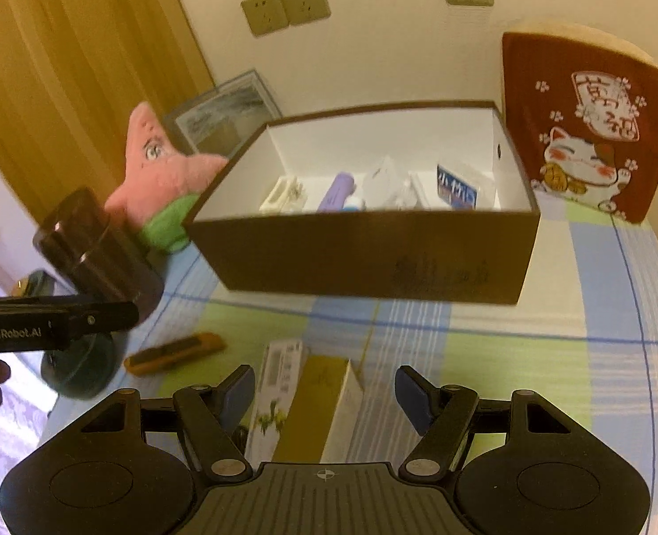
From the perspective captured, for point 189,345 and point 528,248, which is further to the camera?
point 189,345

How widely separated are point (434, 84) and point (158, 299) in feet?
2.002

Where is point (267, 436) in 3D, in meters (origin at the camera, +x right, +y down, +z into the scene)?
(-0.051, 0.138, 0.244)

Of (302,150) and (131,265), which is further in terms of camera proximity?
(302,150)

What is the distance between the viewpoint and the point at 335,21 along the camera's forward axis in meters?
0.501

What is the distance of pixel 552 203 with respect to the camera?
1.233 feet

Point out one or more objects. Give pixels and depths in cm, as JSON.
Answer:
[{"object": "white-and-gold carton", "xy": [308, 398], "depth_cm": 22.9}, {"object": "dark canister", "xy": [100, 252], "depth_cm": 34.2}, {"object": "red cat cushion", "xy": [588, 132], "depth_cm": 29.0}, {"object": "dark brown box", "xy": [370, 256], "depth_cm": 29.6}]

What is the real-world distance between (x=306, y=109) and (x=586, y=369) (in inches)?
26.73

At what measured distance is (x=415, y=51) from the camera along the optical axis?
0.506 metres

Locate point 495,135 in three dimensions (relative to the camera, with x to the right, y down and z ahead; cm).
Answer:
(22.4, -18.4, 38.6)

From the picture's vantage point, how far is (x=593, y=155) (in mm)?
302

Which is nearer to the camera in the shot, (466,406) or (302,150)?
(466,406)

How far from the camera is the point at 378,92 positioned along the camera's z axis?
59.3 cm

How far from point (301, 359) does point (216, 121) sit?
519 millimetres

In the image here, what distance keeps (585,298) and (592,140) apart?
199mm

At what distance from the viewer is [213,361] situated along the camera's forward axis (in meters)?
0.346

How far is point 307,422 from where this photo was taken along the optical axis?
0.705ft

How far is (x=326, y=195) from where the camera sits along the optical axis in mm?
467
